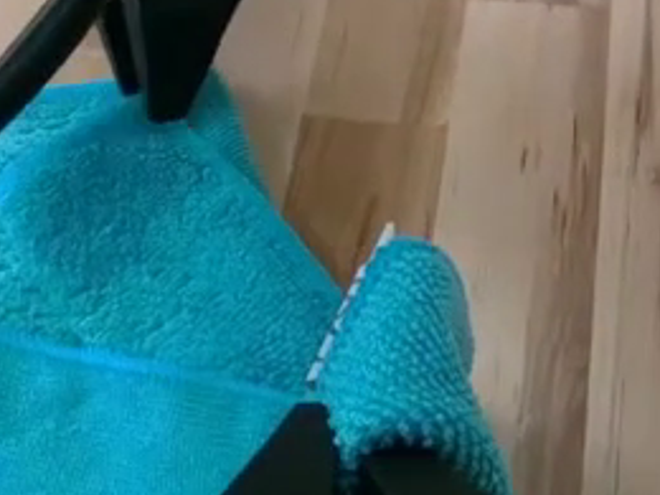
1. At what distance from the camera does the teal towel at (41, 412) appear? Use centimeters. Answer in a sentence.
The distance from the camera to the teal towel at (41, 412) is 21.8 centimetres.
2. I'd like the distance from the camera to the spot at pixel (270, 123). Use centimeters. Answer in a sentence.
The spot at pixel (270, 123) is at a depth of 25.6 centimetres.
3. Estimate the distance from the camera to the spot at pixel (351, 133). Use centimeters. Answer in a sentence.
From the lens, the spot at pixel (351, 133) is about 25.3 centimetres away.
